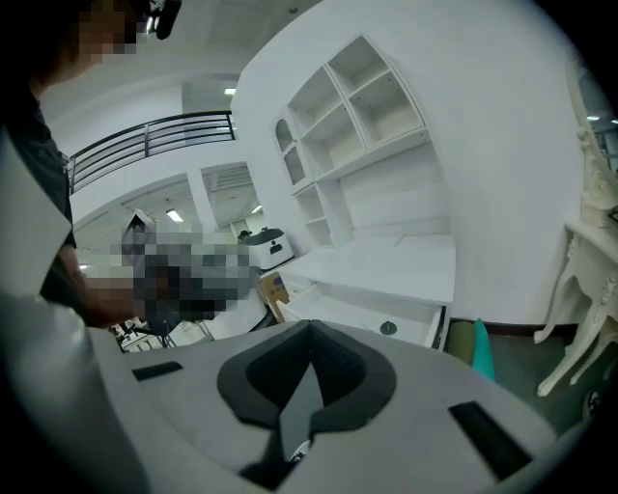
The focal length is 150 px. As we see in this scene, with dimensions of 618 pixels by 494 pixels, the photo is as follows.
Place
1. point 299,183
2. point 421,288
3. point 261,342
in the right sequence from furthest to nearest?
point 299,183 → point 421,288 → point 261,342

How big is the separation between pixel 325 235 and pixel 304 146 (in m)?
0.73

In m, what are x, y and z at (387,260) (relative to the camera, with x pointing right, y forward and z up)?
(0.350, 0.622, -0.055)

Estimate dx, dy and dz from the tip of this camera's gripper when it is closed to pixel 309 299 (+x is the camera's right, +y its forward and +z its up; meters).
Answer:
(-0.002, 0.598, -0.205)

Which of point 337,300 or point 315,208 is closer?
point 337,300

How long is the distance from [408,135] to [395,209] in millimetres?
469

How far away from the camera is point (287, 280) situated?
3.249 ft

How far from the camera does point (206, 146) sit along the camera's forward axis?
174.9 cm

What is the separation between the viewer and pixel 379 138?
0.67m

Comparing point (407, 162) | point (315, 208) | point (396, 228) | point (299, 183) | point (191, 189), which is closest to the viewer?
point (407, 162)

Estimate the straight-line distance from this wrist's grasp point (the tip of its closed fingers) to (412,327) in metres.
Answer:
0.48

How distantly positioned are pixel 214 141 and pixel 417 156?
308.6 centimetres

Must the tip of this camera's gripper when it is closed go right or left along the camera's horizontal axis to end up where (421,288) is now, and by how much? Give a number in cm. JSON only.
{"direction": "right", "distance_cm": 33.7}

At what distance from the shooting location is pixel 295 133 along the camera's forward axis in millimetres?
857

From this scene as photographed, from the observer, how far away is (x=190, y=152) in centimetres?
161.7

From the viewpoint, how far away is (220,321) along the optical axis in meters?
1.10

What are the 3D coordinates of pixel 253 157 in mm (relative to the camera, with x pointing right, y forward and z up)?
(-875, 1917, 1372)

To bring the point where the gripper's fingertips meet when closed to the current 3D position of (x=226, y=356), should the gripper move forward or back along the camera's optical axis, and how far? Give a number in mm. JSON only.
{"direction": "back", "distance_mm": 56}

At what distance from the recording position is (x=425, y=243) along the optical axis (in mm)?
627

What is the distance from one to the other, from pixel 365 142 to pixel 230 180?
3088 mm

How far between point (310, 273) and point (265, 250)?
3.008ft

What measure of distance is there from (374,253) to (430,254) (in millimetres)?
286

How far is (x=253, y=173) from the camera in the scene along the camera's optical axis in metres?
2.09

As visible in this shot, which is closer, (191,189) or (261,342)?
(261,342)

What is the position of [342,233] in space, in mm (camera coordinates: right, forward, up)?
(230, 1059, 104)

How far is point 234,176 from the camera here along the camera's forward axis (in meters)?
2.60

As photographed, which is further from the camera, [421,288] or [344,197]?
[344,197]
